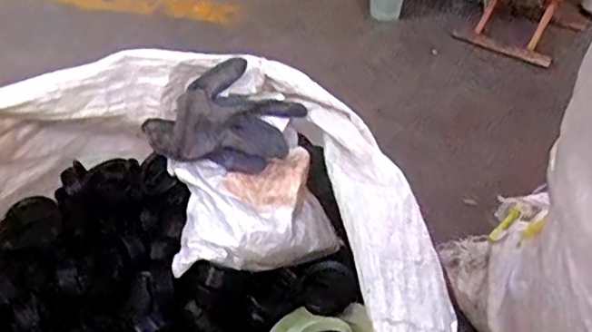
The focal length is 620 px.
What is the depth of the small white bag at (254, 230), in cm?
72.2
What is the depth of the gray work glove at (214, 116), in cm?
73.6
